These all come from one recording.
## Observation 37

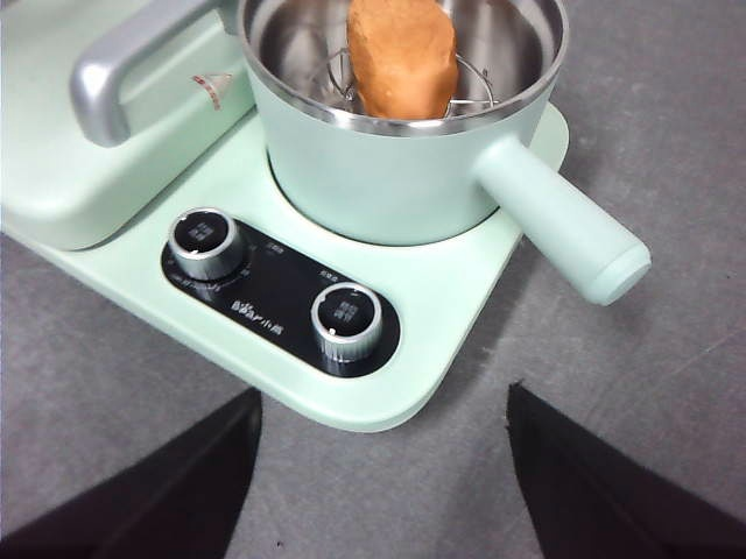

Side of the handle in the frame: right.
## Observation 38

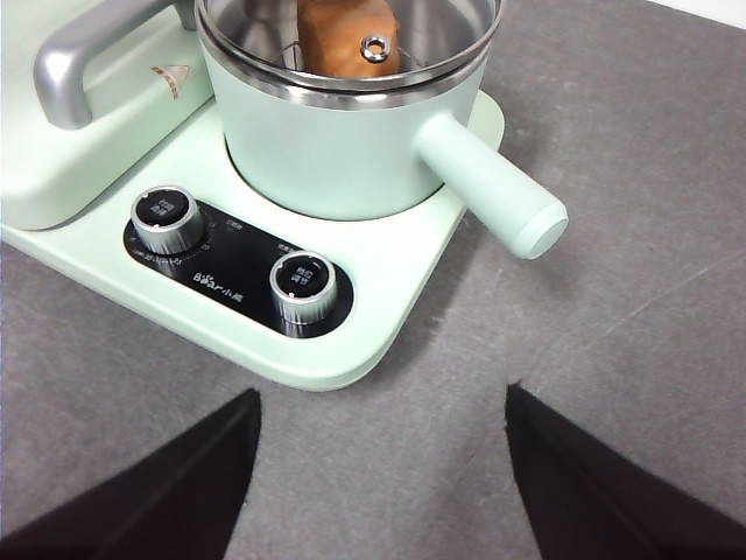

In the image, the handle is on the right.
